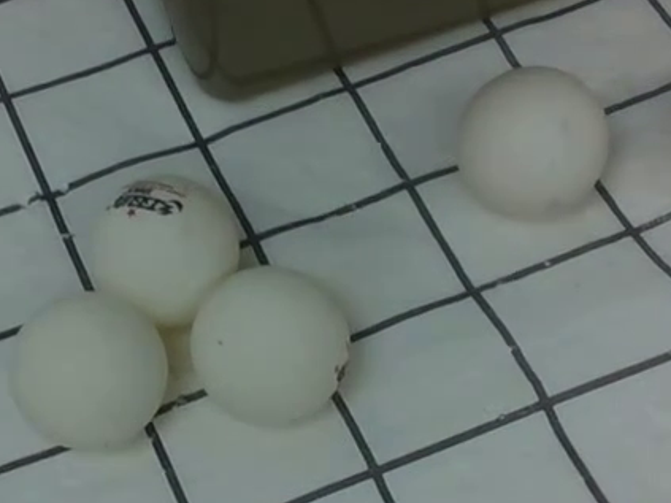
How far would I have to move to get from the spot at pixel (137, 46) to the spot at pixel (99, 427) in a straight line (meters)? 0.142m
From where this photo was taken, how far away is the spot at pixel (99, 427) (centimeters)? 34.6cm
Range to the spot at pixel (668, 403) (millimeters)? 375mm
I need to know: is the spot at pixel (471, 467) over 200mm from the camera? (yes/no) yes
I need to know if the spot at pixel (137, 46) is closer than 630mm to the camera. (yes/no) yes
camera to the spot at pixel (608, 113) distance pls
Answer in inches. 16.9in
